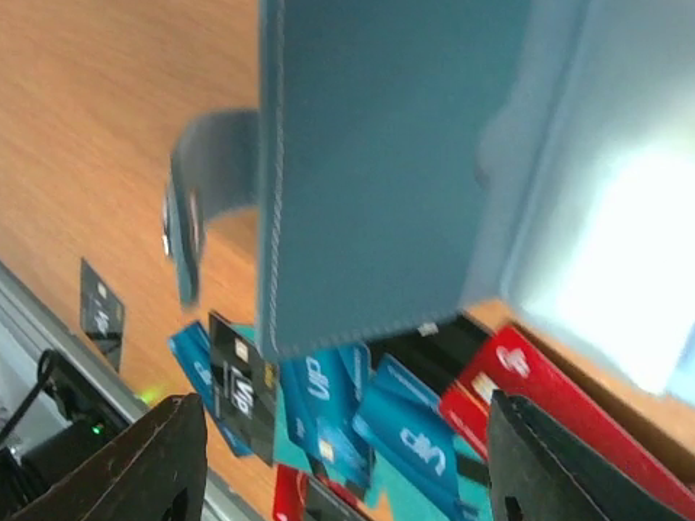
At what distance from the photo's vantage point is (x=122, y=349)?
41.4 centimetres

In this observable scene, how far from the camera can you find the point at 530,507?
0.080m

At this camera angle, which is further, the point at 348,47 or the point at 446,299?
the point at 446,299

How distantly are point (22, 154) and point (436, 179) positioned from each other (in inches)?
14.33

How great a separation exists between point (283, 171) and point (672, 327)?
9.6 cm

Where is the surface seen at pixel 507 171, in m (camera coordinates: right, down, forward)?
(0.040, -0.022, 0.144)

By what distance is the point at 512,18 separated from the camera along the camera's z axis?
0.119 metres

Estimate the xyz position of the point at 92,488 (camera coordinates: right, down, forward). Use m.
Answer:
(-0.029, 0.025, 0.065)

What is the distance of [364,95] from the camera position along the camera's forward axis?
11.6 centimetres

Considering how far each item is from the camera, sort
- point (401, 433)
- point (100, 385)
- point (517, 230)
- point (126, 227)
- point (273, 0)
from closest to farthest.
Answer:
point (273, 0) → point (517, 230) → point (401, 433) → point (126, 227) → point (100, 385)

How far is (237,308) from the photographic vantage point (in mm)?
290

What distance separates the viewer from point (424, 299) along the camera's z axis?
0.159 meters

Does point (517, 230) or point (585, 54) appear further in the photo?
point (517, 230)

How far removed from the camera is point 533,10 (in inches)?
4.71

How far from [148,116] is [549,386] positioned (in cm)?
21.4

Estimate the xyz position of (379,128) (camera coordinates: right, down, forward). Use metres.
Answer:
(0.007, -0.029, 0.122)

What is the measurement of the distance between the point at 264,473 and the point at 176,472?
27.8 cm

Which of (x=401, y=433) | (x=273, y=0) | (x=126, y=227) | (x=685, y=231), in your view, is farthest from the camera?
(x=126, y=227)

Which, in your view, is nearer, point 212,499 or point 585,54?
point 585,54

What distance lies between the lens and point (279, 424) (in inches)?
12.03

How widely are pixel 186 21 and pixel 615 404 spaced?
21.0cm

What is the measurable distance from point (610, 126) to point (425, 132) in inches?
1.60

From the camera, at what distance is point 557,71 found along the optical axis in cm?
13.0
